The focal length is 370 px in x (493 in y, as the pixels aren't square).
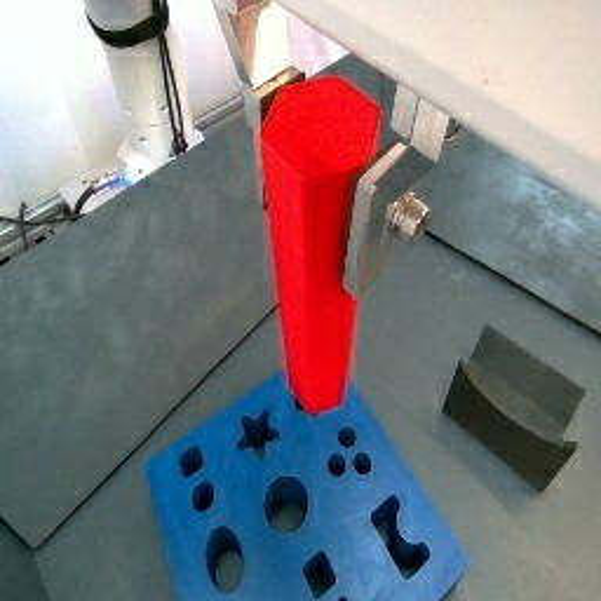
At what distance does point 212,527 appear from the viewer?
344 millimetres

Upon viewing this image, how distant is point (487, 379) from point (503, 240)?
7.79 inches

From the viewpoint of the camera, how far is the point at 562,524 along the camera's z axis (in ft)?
1.252

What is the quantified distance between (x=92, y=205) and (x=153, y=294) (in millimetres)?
271

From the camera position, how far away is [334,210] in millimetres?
126

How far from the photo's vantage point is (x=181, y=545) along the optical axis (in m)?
0.336

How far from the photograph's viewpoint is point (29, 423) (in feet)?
1.251

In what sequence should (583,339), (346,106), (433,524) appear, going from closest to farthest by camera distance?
(346,106)
(433,524)
(583,339)

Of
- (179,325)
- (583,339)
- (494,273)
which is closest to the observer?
(179,325)

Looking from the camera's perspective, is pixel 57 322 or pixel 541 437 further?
pixel 57 322

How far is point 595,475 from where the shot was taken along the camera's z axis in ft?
1.338

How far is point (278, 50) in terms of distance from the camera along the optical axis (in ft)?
0.427

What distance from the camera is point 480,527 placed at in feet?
1.259

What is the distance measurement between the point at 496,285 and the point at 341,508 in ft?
1.290

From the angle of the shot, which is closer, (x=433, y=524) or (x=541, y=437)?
(x=433, y=524)

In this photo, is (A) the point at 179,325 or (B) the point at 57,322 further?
(A) the point at 179,325

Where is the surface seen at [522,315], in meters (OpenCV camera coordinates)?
(0.339, 0.014, 0.539)

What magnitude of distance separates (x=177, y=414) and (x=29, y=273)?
204 millimetres

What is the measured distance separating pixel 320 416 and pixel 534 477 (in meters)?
0.239

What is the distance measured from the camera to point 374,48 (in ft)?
0.284

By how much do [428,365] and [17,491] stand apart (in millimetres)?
489

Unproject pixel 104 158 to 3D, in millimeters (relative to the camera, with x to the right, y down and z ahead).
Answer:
(-446, -256, 862)

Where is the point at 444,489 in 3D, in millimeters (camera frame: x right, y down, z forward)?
(169, 156, 406)
